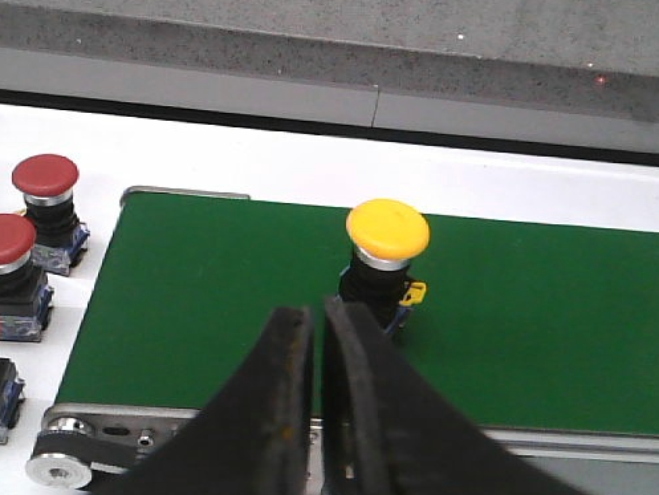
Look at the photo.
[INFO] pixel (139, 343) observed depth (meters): 0.324
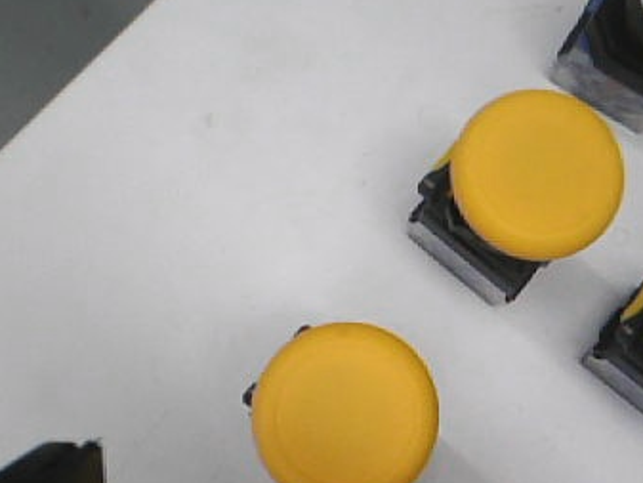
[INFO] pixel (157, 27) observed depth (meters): 0.281
